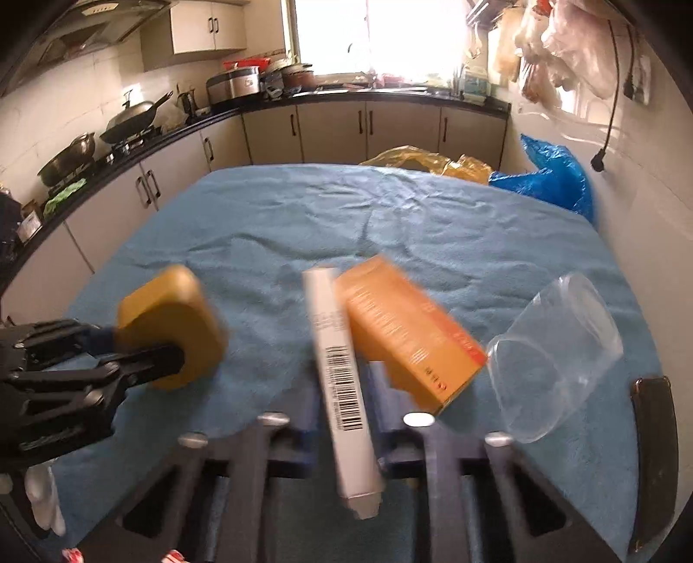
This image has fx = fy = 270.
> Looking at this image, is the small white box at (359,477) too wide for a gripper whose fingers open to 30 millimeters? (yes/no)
No.
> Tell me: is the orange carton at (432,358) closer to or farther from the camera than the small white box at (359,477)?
Farther.
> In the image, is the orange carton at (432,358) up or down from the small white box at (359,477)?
Up.
